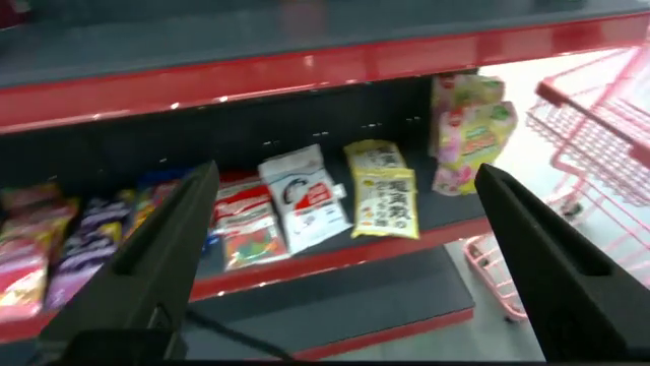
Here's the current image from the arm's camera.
Ignore everything else; how wide is the snack bags? Reply in plain English.
It's about 129 millimeters across.
What's the z-distance of the snack bags from the camera? Reply in plain English.
Roughly 699 millimeters from the viewpoint.
